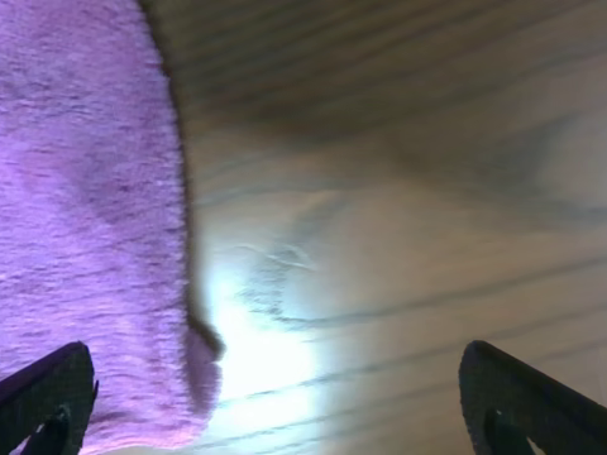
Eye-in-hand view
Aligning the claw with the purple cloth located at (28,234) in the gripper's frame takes 8.2 cm to the left and 1.1 cm up.
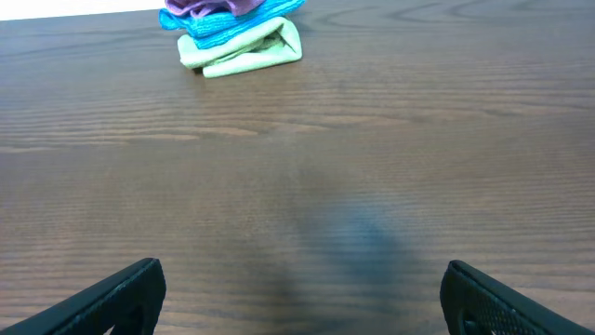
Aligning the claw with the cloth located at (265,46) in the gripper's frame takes 4.5 cm to the left and 4.1 cm up.
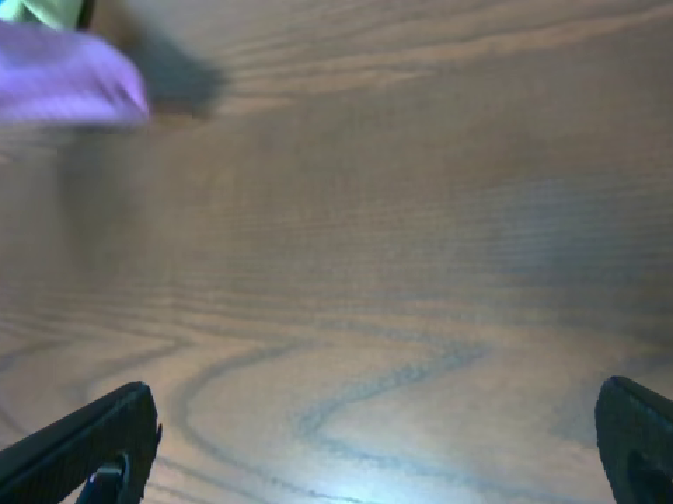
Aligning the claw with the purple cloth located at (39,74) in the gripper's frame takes 19.6 cm to the left and 5.5 cm up.
